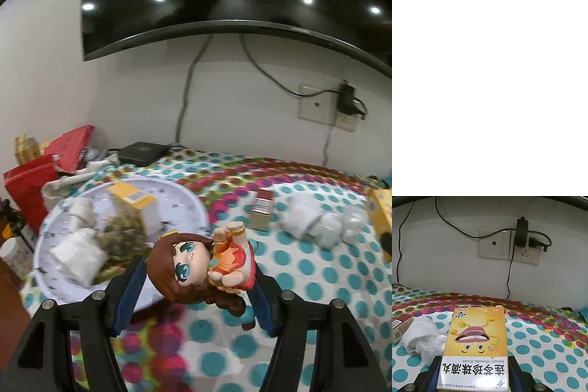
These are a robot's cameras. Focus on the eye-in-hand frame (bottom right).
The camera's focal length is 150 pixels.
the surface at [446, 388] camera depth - 80 millimetres.
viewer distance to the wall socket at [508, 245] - 383 millimetres.
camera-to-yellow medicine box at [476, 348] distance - 105 millimetres.
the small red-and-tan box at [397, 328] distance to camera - 213 millimetres.
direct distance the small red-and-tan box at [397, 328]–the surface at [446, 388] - 189 millimetres.
